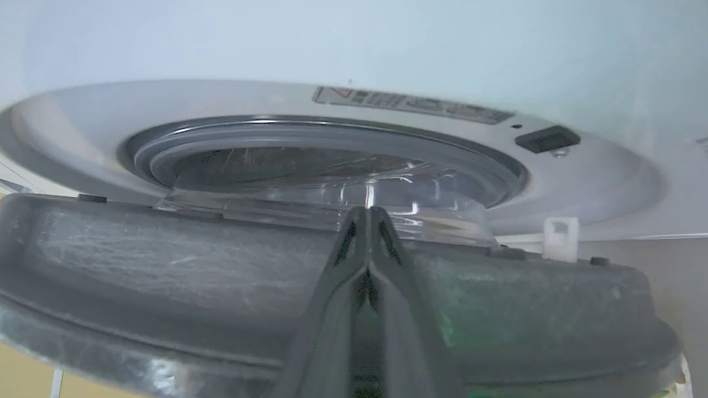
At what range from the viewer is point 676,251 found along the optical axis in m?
0.446

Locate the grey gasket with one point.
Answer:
[310, 131]

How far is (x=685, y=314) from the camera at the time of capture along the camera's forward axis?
0.428 metres

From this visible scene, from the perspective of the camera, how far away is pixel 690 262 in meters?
0.432

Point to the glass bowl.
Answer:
(336, 191)

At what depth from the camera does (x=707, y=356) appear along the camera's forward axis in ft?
1.320
